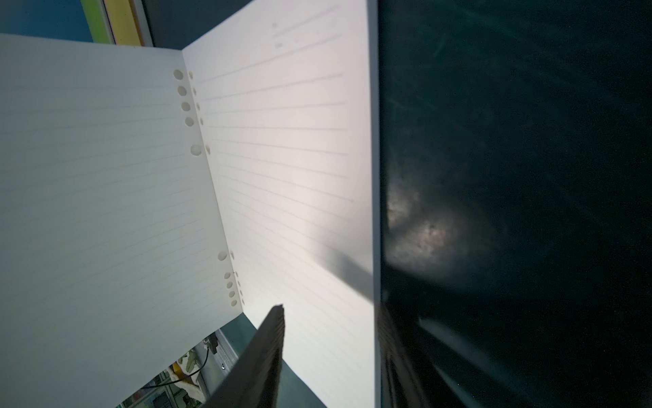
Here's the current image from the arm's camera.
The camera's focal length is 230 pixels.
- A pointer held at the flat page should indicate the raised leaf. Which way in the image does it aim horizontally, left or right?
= left
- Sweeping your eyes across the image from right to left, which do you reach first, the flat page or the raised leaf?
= the flat page
